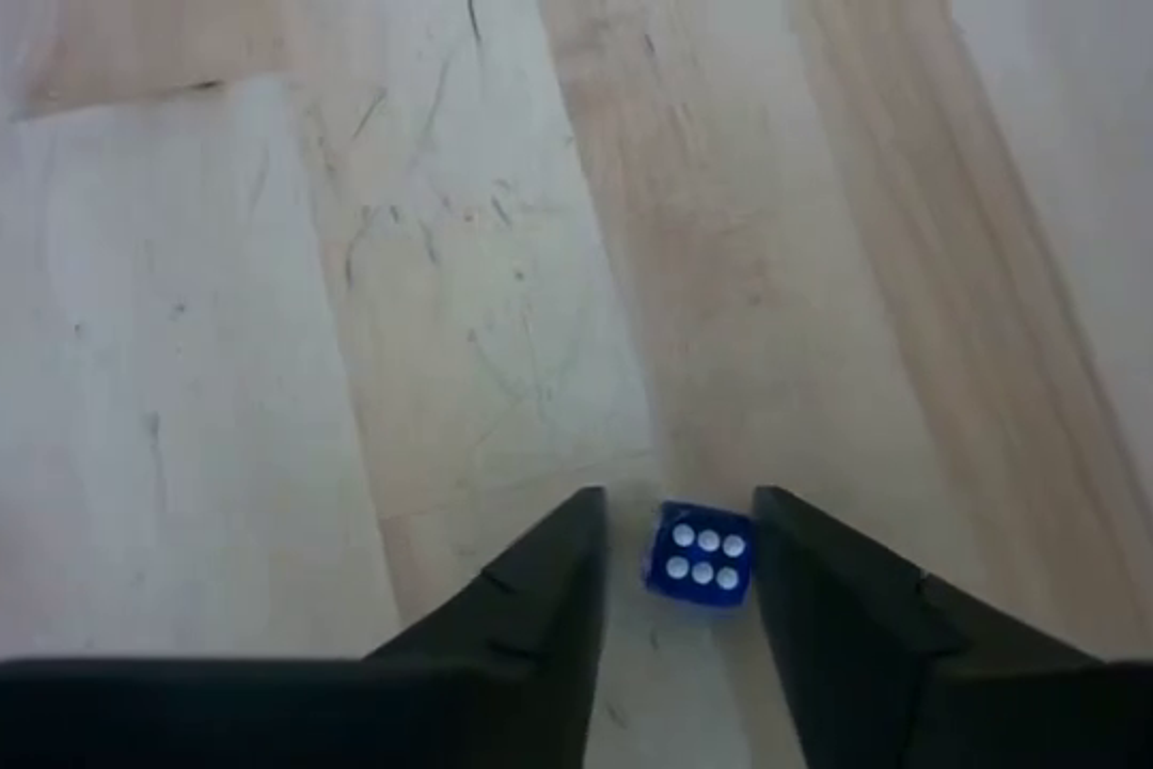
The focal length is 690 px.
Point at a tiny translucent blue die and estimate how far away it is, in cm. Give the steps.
Location: (697, 565)
Edge pixels: (651, 543), (749, 565)
Size in pixels = √((749 − 651)² + (565 − 543)²) = 100 px
Actual size ≈ 1.5 cm
Distance = focal length × actual size ÷ size in pixels = 690 × 1.5 ÷ 100 = 10.3 cm
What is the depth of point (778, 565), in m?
0.091
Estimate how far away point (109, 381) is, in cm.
10.6
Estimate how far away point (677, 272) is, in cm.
11.6
